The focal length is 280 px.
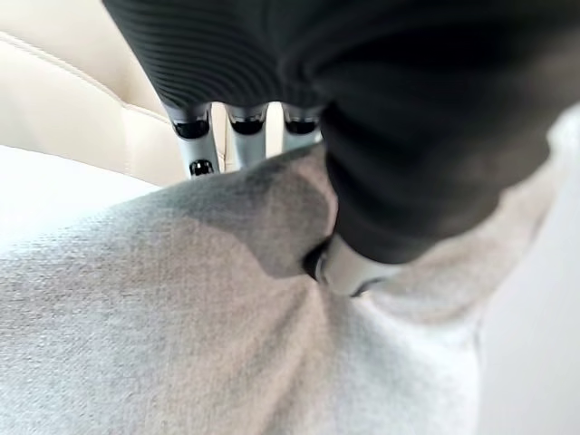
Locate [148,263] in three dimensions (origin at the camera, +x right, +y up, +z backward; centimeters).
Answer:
(-5.2, -1.0, -10.0)

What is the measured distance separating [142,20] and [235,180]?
0.187 ft

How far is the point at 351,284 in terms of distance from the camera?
10.6cm

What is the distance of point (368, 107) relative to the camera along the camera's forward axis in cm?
5.2

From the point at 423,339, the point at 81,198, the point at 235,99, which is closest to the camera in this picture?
the point at 235,99

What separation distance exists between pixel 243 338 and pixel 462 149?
93mm

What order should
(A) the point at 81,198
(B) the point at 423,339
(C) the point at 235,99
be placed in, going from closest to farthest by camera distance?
(C) the point at 235,99 → (A) the point at 81,198 → (B) the point at 423,339

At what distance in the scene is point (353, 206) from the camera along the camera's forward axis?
7.4 centimetres

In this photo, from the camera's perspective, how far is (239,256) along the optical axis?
111 mm

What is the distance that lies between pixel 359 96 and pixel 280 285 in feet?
0.27

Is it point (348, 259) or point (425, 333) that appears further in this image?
point (425, 333)

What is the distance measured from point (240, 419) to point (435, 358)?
0.09m

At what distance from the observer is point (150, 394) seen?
0.09 metres

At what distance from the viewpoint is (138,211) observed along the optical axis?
103 mm

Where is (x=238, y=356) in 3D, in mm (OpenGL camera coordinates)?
(-21, -46, -106)

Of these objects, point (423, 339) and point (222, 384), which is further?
point (423, 339)

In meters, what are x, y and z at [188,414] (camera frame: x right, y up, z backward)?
(-0.036, -0.060, -0.094)

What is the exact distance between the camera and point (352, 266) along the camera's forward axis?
0.10m

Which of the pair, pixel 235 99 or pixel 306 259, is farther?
pixel 306 259

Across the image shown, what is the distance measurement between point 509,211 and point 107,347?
22.5cm

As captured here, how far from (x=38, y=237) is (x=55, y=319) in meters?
0.03

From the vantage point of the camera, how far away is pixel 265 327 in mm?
112

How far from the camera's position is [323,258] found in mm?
110
